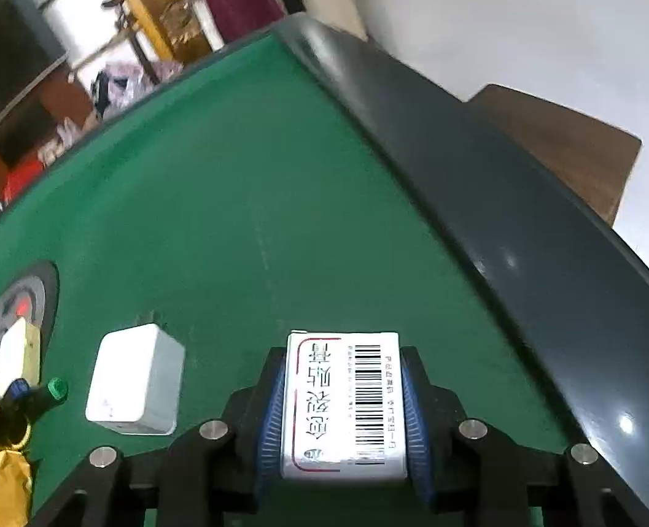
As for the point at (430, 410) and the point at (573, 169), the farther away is the point at (573, 169).
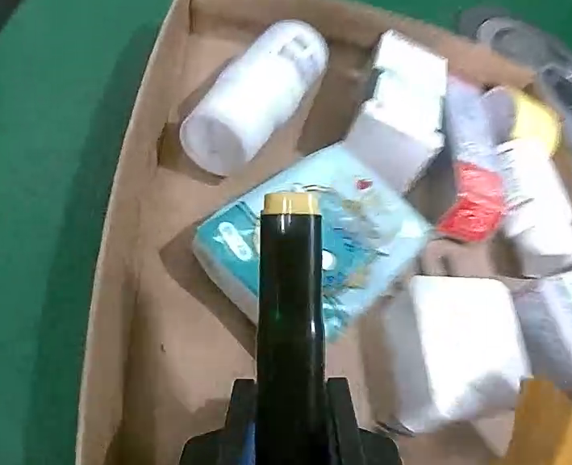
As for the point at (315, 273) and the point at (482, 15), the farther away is the point at (482, 15).
